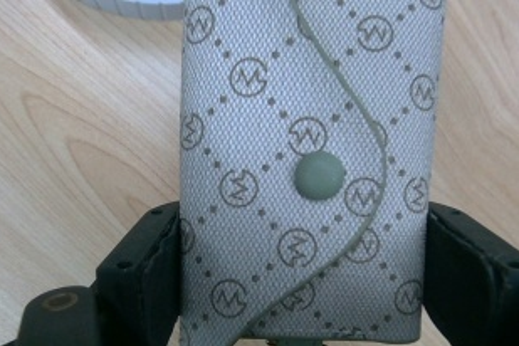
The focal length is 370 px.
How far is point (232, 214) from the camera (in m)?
0.080
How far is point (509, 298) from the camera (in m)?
0.064
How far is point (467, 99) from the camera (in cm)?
21.5
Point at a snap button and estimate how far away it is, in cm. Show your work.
Location: (306, 167)
Edge pixels: (294, 176), (345, 176)
Size in pixels = 345 − 294 = 51 px
True size ≈ 1.1 cm
Distance = focal length × true size / size in pixels = 370 × 1.1 / 51 = 8.0 cm
